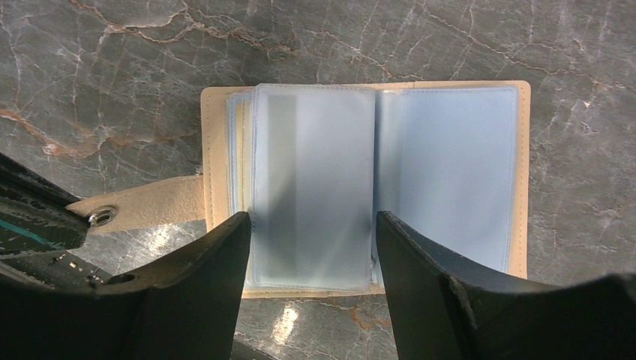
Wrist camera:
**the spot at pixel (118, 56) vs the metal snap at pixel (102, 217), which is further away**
the spot at pixel (118, 56)

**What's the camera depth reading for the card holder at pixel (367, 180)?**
~5.8 inches

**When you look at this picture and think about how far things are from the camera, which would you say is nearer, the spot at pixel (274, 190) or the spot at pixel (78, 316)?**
the spot at pixel (78, 316)

